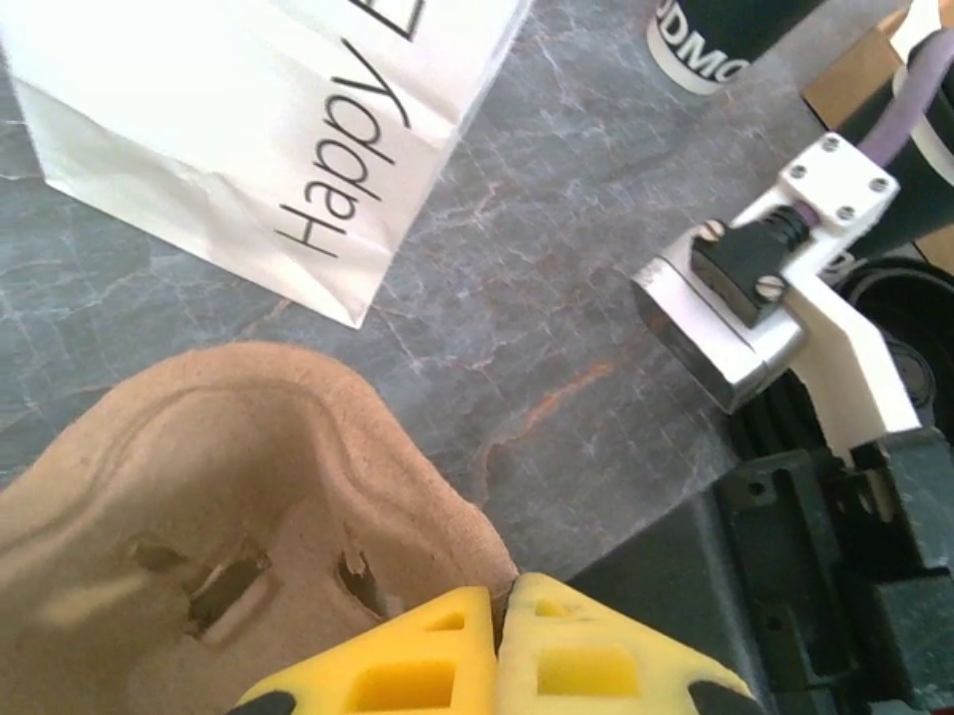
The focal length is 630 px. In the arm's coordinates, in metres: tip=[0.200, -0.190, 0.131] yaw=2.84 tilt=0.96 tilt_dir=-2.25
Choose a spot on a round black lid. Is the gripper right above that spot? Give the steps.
Round black lid: at (938, 326)
Where the gripper would land: (334, 636)
Error right in the picture ≈ 0.223 m
Error up in the picture ≈ 0.122 m
Picture right, in the arm's axes = (cos(yaw), sin(yaw)) = (cos(2.84), sin(2.84)) = (-0.955, 0.297)
Picture up, in the arm's axes = (-sin(yaw), cos(yaw)) = (-0.297, -0.955)
Move = error right * picture right + error up * picture up = 0.223 * (-0.955, 0.297) + 0.122 * (-0.297, -0.955) = (-0.249, -0.050) m
Target = tip + move = (0.200, -0.190) + (-0.249, -0.050) = (-0.049, -0.240) m
Distance to move = sqrt((-0.249)^2 + (-0.050)^2) = 0.254 m
Lined up (within 0.02 m)? 0.254 >= 0.02, so no
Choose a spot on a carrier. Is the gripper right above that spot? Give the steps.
Carrier: at (240, 526)
Where the gripper would land: (334, 636)
Error right in the picture ≈ -0.036 m
Error up in the picture ≈ 0.021 m
Picture right, in the arm's axes = (cos(yaw), sin(yaw)) = (cos(2.84), sin(2.84)) = (-0.955, 0.297)
Picture up, in the arm's axes = (-sin(yaw), cos(yaw)) = (-0.297, -0.955)
Move = error right * picture right + error up * picture up = -0.036 * (-0.955, 0.297) + 0.021 * (-0.297, -0.955) = (0.028, -0.031) m
Target = tip + move = (0.200, -0.190) + (0.028, -0.031) = (0.228, -0.221) m
Distance to move = sqrt(0.028^2 + (-0.031)^2) = 0.042 m
Lined up (within 0.02 m)? 0.042 >= 0.02, so no
